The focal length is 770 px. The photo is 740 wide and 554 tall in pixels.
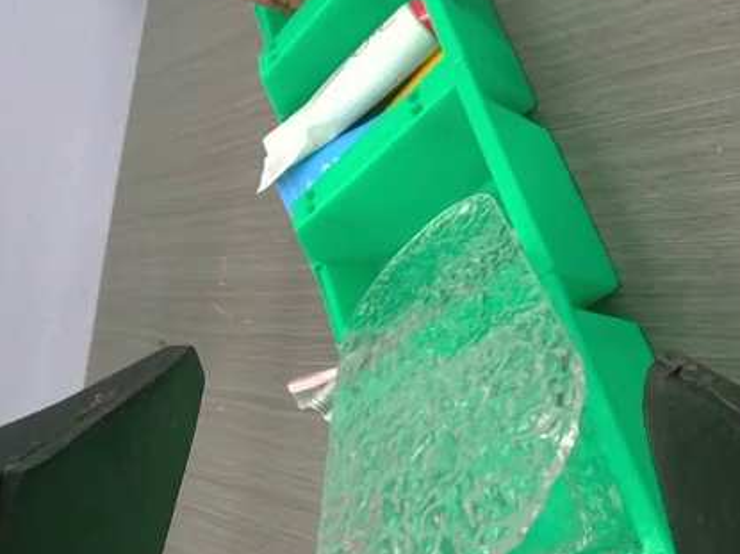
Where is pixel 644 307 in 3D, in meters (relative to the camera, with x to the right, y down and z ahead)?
(0.131, 0.014, 0.358)

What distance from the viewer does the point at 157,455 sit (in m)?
0.129

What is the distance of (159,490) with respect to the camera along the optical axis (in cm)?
13.1

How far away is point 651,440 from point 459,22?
0.296 meters

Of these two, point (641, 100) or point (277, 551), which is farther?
point (277, 551)

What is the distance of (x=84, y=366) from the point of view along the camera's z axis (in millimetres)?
857

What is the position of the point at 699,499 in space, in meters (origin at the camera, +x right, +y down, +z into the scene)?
(0.050, 0.034, 0.114)

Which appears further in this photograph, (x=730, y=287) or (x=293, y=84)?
(x=293, y=84)

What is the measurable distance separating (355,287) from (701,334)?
0.204 m

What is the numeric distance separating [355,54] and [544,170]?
14.8cm

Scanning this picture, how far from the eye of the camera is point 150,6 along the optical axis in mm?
867

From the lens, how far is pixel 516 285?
33.1 cm

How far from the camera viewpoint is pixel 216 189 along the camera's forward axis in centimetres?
68.2

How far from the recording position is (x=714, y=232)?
1.109 feet

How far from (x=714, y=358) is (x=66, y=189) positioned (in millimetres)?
752

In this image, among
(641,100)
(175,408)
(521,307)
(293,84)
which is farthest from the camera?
(293,84)

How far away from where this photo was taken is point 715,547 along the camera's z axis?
10.8cm

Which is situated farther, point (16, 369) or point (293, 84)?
point (16, 369)

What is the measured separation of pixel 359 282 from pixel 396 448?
0.145 m

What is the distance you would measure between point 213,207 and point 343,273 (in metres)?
0.251

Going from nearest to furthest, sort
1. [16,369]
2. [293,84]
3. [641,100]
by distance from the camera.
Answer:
[641,100] < [293,84] < [16,369]

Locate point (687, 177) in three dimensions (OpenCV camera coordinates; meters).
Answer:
(0.150, -0.047, 0.351)

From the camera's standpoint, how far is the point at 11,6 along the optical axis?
0.844 m
